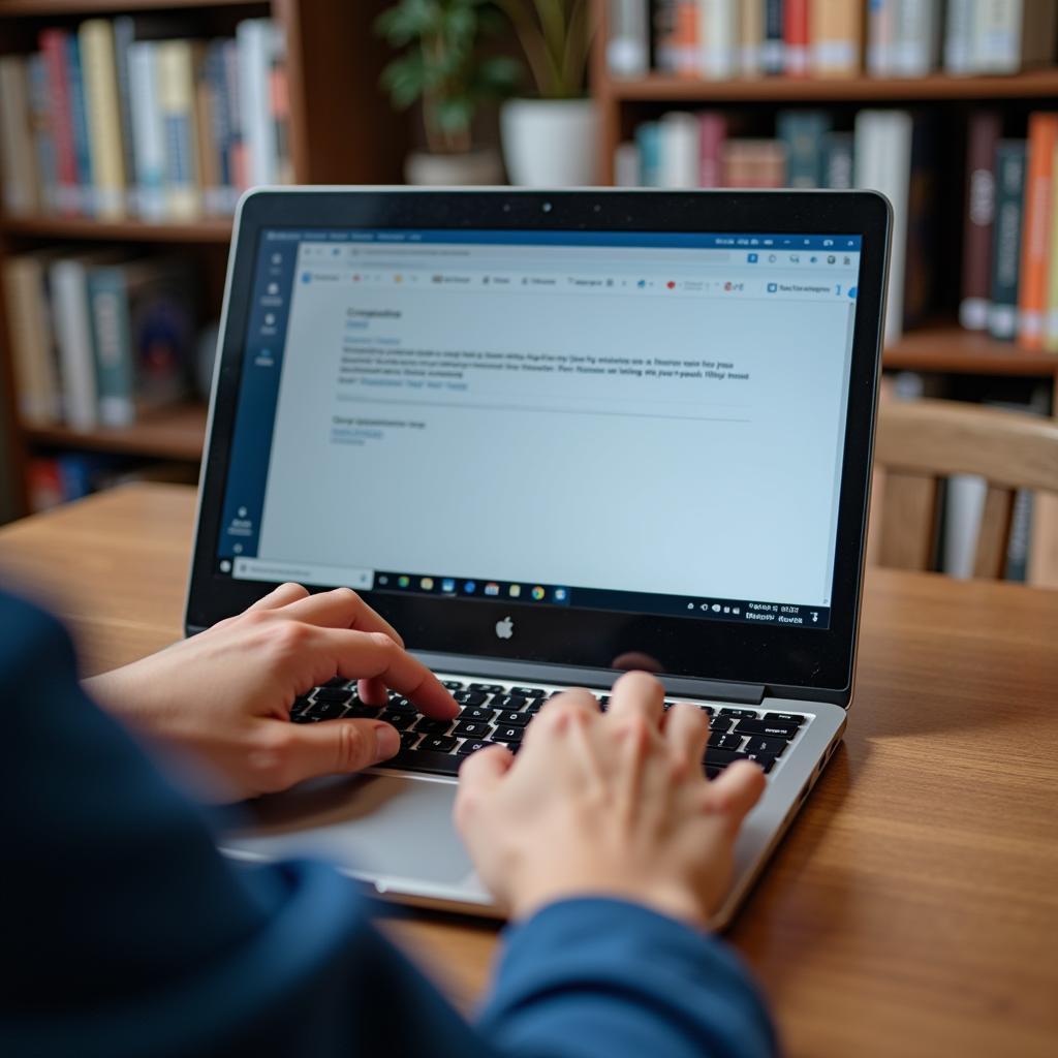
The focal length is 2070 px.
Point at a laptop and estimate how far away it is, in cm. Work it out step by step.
Pixel: (552, 478)
Edges: (186, 611), (874, 362)
Size in pixels = √((874 − 186)² + (611 − 362)²) = 732 px
Real size ≈ 36.8 cm
Distance from the camera = focal length × real size / size in pixels = 2070 × 36.8 / 732 = 104.1 cm
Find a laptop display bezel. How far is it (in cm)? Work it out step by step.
Pixel: (571, 622)
Edges: (222, 342), (863, 511)
Size in pixels = √((863 − 222)² + (511 − 342)²) = 663 px
Real size ≈ 33.3 cm
Distance from the camera = focal length × real size / size in pixels = 2070 × 33.3 / 663 = 104.0 cm
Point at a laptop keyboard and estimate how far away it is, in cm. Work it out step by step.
Pixel: (515, 719)
Edges: (290, 715), (794, 737)
Size in pixels = √((794 − 290)² + (737 − 715)²) = 504 px
Real size ≈ 23.8 cm
Distance from the camera = focal length × real size / size in pixels = 2070 × 23.8 / 504 = 97.8 cm
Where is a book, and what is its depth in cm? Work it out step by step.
Pixel: (894, 184)
Edges: (881, 111), (898, 337)
Size in pixels = √((898 − 881)² + (337 − 111)²) = 227 px
Real size ≈ 21.2 cm
Distance from the camera = focal length × real size / size in pixels = 2070 × 21.2 / 227 = 193.3 cm
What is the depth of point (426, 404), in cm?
107.6
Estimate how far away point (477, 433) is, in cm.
106.6
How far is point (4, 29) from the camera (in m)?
2.385
